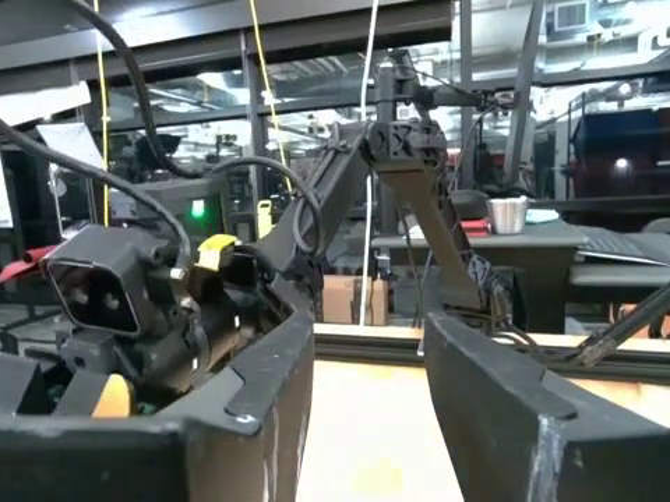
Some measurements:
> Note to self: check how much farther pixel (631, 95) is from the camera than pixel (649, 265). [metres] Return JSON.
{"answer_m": 2.15}
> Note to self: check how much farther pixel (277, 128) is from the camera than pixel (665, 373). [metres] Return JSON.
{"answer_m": 3.00}
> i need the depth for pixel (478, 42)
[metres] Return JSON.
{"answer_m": 3.37}
